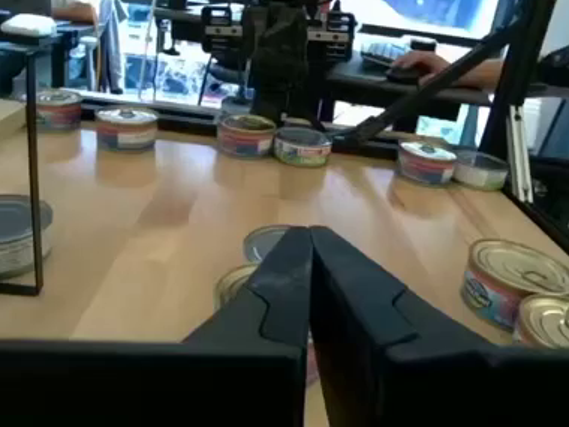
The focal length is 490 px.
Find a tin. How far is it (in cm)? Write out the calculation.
Pixel: (126, 122)
Endpoints: (96, 128), (156, 128)
Apparent span = 156 - 96 = 60 px
Physical span ≈ 7.9 cm
Distance = focal length × physical span / apparent span = 490 × 7.9 / 60 = 64.5 cm
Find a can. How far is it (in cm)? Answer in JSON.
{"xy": [511, 271], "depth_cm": 39.8}
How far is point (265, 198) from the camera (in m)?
0.573
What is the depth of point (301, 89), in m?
0.827
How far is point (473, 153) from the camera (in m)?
0.749
